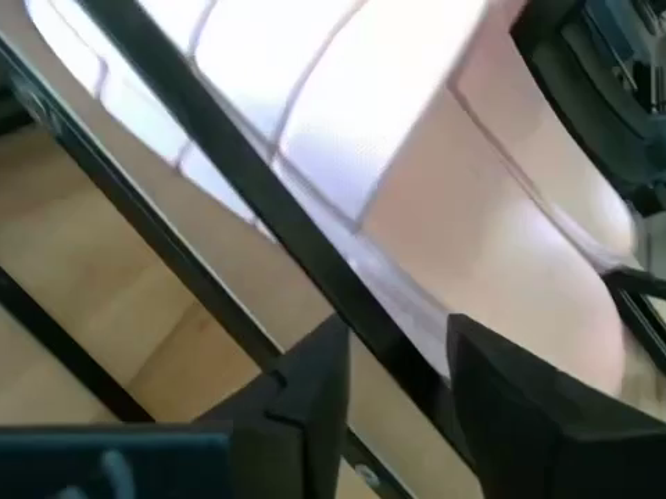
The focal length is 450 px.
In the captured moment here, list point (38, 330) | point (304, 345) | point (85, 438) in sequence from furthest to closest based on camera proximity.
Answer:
1. point (38, 330)
2. point (304, 345)
3. point (85, 438)

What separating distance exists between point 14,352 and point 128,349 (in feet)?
0.158

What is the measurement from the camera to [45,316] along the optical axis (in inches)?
8.80

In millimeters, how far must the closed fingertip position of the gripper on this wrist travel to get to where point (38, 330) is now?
193

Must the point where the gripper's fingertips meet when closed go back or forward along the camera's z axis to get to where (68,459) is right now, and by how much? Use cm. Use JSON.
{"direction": "back", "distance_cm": 7.3}

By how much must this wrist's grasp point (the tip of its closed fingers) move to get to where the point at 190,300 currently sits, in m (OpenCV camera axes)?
(-0.099, 0.009, 0.158)

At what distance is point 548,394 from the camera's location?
2.52 inches

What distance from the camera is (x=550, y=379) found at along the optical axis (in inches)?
2.72

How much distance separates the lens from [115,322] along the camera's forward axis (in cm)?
24.1

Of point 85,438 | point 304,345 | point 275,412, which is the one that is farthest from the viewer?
point 304,345

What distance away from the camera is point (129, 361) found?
23.8cm

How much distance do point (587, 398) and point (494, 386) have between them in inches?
0.61

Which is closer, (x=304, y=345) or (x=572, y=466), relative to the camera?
(x=572, y=466)

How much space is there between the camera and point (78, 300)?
23.5cm

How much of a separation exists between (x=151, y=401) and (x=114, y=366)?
26 millimetres

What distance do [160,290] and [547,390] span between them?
0.234 metres

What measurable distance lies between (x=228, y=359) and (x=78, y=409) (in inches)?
3.08

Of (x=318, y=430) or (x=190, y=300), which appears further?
(x=190, y=300)

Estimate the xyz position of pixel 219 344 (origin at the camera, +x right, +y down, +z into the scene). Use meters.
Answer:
(-0.066, 0.056, 0.268)

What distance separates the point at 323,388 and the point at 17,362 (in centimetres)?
20.4

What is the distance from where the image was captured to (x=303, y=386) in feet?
0.225

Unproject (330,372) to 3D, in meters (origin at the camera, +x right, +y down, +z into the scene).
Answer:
(0.000, 0.020, 0.074)

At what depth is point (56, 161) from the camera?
25.1 centimetres

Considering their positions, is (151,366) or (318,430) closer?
(318,430)

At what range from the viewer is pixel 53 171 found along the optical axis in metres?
0.249

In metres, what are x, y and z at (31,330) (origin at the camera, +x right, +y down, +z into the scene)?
(-0.142, 0.038, 0.218)
